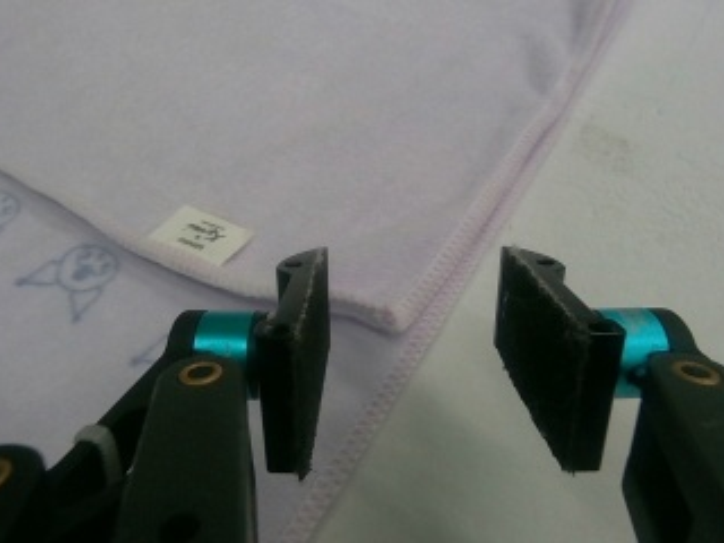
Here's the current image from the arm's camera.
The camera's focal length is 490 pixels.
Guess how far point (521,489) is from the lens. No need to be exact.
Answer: 12 centimeters
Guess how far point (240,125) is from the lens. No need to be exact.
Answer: 20 centimeters
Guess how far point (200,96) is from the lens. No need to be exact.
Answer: 22 centimeters
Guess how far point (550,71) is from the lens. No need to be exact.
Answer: 22 centimeters
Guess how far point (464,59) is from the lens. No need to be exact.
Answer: 23 centimeters
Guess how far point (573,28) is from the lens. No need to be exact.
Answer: 25 centimeters
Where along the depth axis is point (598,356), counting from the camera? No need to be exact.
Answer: 7 centimeters
